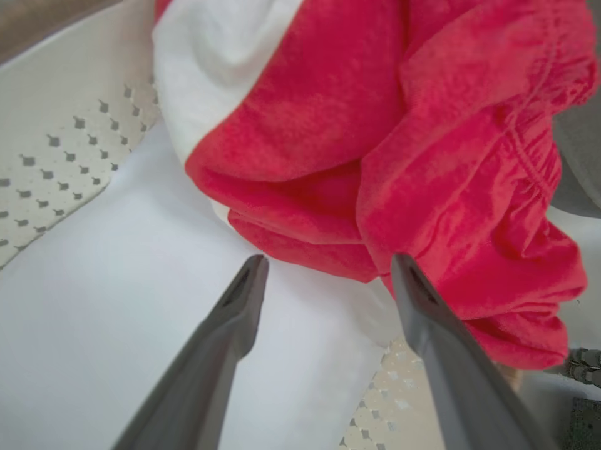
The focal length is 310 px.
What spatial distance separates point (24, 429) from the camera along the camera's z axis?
152mm

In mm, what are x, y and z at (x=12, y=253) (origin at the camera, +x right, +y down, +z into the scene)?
(-153, 15, 166)

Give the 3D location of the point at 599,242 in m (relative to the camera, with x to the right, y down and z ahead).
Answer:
(0.507, 0.029, 0.462)

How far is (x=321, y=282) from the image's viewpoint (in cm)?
20.5

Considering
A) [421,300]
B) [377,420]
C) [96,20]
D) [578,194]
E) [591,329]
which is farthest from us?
[591,329]

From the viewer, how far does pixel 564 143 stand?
0.226 m

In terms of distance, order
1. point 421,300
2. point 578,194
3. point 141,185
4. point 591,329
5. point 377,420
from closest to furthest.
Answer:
point 421,300
point 377,420
point 141,185
point 578,194
point 591,329

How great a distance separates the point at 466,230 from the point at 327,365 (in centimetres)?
12.4

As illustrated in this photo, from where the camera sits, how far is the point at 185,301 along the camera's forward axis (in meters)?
0.187

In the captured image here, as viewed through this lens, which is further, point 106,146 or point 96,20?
point 106,146

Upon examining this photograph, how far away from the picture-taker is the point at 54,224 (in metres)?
0.178

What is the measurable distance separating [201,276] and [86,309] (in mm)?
63

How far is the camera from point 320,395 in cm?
18.5

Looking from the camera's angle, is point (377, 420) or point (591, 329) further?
point (591, 329)

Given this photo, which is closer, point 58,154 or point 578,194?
point 58,154

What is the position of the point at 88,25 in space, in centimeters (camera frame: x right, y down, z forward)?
(-8.2, -7.8, 12.3)

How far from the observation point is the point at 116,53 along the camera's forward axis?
5.53 inches

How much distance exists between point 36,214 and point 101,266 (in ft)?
0.139

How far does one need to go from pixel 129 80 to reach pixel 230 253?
0.107 m

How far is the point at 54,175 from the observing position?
0.165 m

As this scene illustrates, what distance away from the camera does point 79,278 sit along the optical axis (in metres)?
0.173

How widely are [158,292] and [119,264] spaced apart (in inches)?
1.05
